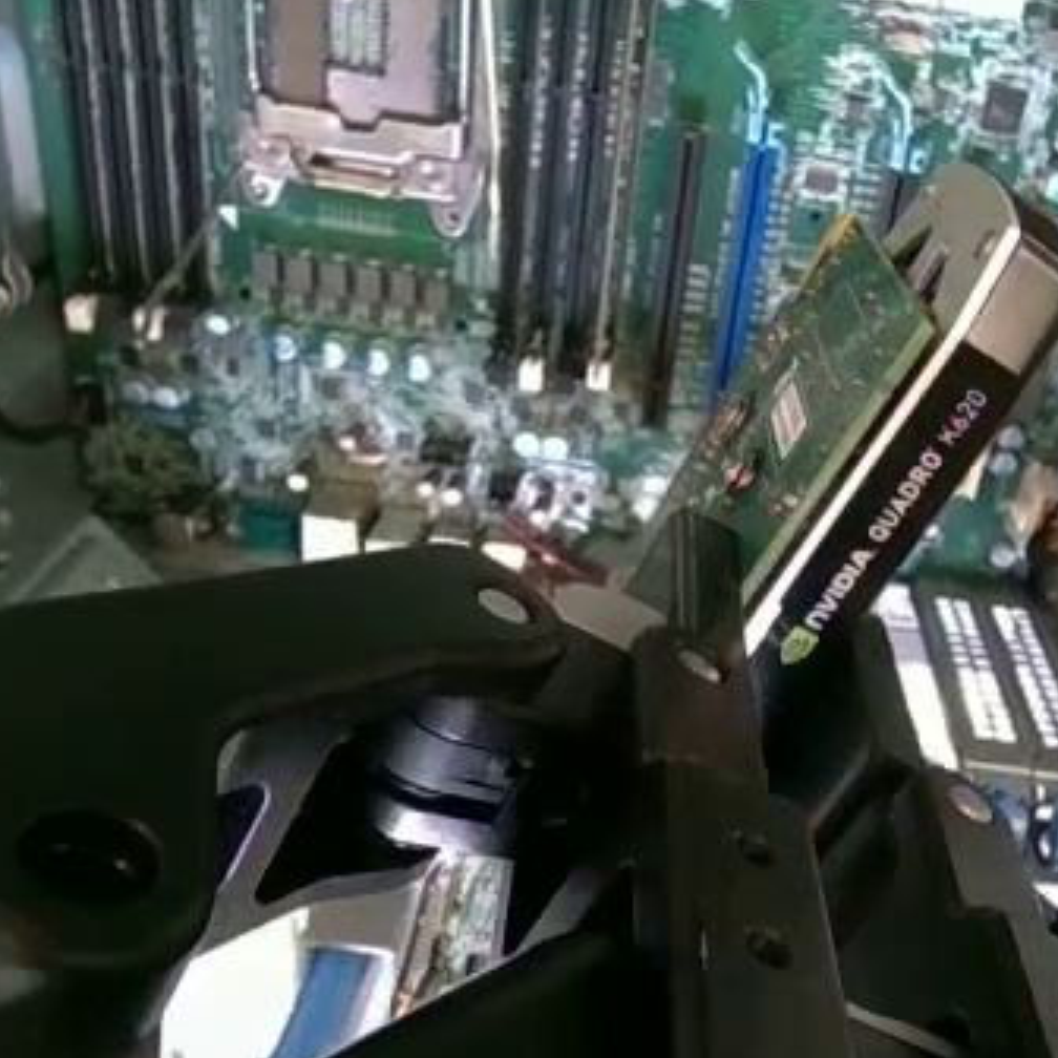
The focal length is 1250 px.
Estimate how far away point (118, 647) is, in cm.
8.1
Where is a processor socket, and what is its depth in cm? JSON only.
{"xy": [363, 23], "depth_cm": 34.0}
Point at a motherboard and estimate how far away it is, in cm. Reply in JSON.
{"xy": [442, 203], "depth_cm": 36.5}
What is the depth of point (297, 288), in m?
0.376
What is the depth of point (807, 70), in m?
0.348
